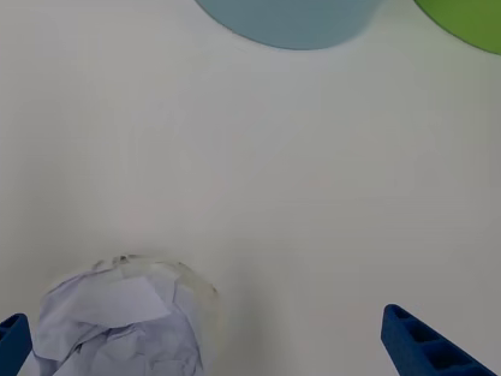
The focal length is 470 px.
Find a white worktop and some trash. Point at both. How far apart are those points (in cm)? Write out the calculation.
White worktop: at (285, 188), depth: about 27.0 cm
Trash: at (123, 356), depth: about 15.5 cm
Difference in the image plane: about 9.1 cm
Depth difference = 27.0 - 15.5 = 11.5 cm
Straight-line distance = sqrt(difference in the image plane^2 + depth difference^2) = sqrt(9.1^2 + 11.5^2) = 14.7 cm
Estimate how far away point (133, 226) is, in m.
0.245
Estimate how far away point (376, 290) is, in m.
0.246
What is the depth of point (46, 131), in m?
0.267
